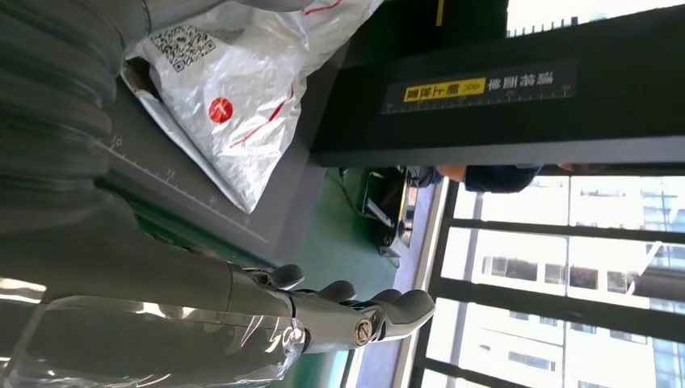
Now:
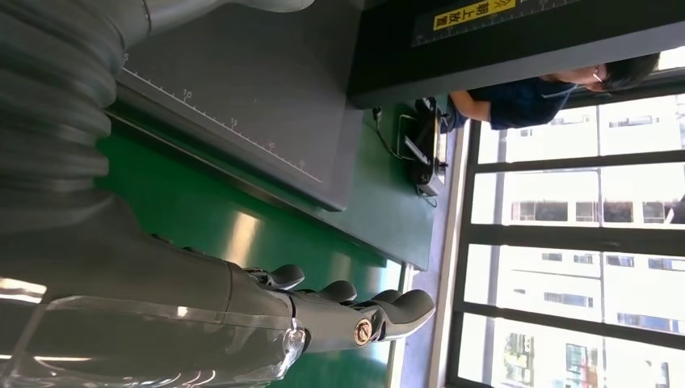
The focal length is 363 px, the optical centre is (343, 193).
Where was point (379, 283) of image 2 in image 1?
hidden
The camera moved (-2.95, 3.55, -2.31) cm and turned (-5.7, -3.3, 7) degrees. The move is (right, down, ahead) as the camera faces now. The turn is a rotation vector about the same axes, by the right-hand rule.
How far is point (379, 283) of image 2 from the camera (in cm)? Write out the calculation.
Same point in image 1: hidden, so can't triangulate
Estimated depth ≈ 68.1 cm
